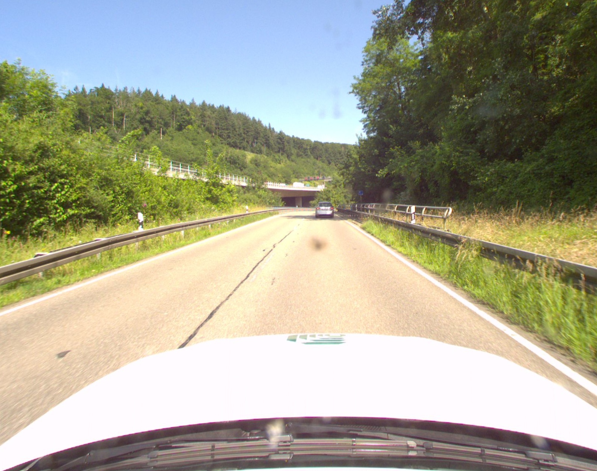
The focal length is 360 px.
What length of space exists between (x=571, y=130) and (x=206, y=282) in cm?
1454

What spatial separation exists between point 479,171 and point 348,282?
1290 cm

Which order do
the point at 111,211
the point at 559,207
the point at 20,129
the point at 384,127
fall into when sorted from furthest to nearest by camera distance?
the point at 384,127 > the point at 111,211 > the point at 559,207 > the point at 20,129

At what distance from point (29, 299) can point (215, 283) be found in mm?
2980

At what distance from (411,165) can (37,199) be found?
1800cm

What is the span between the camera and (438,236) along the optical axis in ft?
29.8

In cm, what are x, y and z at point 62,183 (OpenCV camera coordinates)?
(-729, -164, 1139)

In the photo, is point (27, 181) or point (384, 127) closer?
point (27, 181)

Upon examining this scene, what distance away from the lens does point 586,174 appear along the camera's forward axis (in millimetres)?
11970

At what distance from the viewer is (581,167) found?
12108mm

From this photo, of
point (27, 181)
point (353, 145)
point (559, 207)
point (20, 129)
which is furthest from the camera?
point (353, 145)

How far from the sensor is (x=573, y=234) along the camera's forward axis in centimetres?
716

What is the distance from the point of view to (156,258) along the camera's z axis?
34.1 ft

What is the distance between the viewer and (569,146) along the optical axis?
12.7m

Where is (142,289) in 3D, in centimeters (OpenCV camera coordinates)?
(-278, 94, 672)

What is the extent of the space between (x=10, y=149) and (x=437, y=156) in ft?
62.7

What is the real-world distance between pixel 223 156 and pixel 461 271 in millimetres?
28993

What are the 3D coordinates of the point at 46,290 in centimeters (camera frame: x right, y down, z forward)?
(-445, 93, 670)

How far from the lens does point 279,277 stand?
7.44 m

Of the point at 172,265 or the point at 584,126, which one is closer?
the point at 172,265

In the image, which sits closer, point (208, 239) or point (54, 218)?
point (54, 218)

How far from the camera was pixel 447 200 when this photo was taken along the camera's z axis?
1954cm

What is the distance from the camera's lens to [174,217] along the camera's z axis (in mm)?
21035
